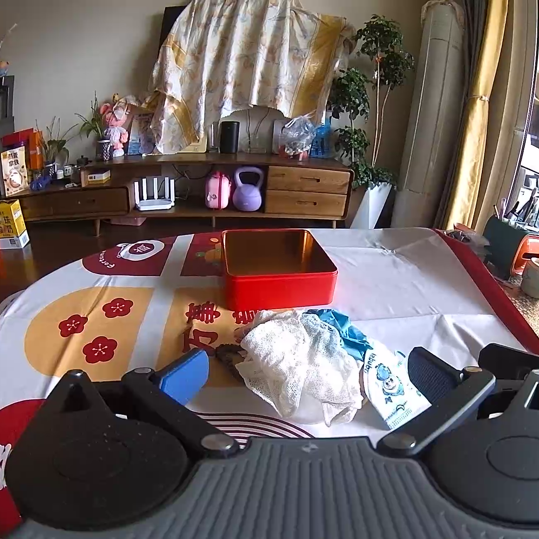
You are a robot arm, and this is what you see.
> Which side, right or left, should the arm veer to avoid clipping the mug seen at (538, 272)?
left
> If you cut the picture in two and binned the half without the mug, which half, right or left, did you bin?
left
